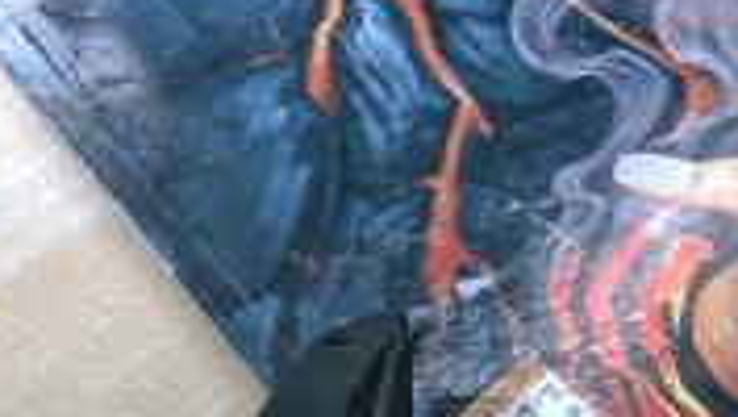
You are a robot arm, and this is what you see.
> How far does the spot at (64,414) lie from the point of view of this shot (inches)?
Somewhere near 5.2 in.
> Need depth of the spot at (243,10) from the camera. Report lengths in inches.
I'd estimate 6.2 in.
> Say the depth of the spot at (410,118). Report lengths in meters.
0.139 m or so.
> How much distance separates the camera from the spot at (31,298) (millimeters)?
Maybe 144 mm.
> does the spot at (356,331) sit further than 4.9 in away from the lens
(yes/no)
No.
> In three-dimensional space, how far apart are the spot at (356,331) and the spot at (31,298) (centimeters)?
roughly 6.9 cm
